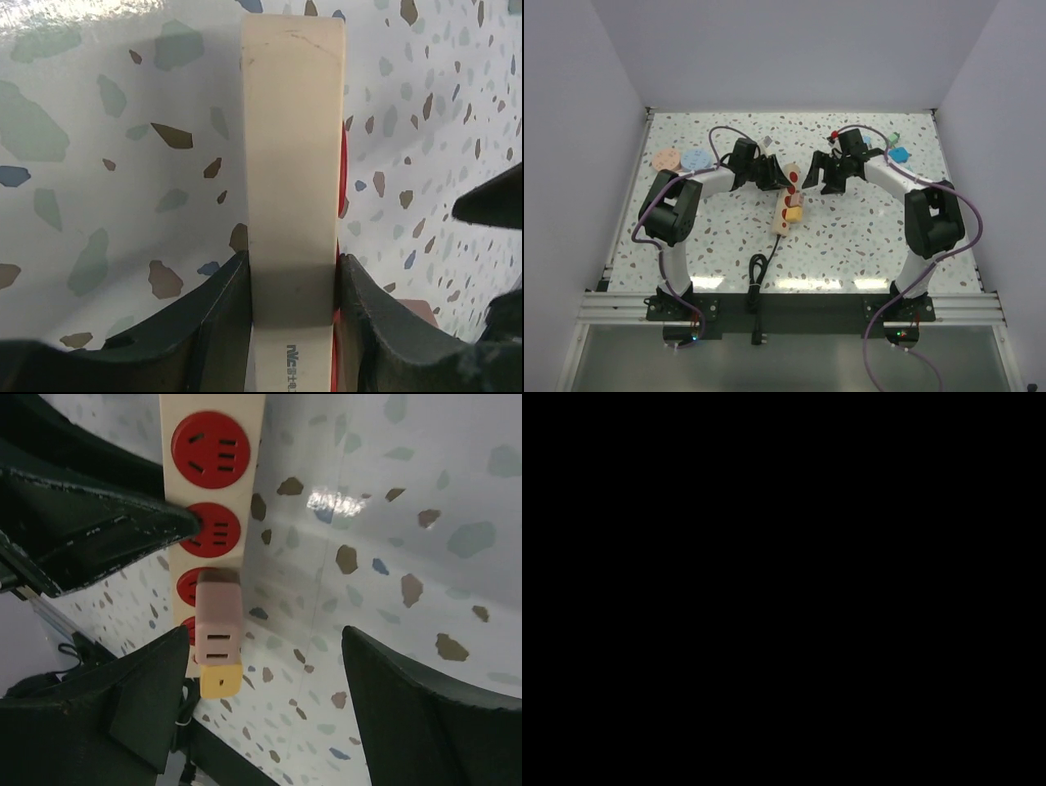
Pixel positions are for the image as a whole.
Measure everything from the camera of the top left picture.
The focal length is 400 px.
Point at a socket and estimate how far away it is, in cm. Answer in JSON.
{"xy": [292, 149], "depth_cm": 11.4}
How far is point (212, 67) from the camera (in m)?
0.158
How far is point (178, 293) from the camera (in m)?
0.168
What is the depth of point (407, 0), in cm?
24.6
